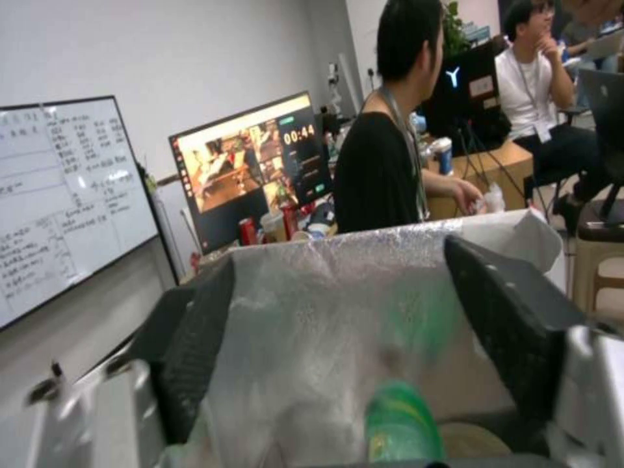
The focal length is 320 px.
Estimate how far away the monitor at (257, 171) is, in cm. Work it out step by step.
True size ≈ 59.9 cm
Edges: (185, 195), (322, 150)
Size in pixels = √((322 - 185)² + (195 - 150)²) = 144 px
Depth = focal length × true size / size in pixels = 320 × 59.9 / 144 = 133.1 cm
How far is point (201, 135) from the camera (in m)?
1.213
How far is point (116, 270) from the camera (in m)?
2.495
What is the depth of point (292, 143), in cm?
136.8
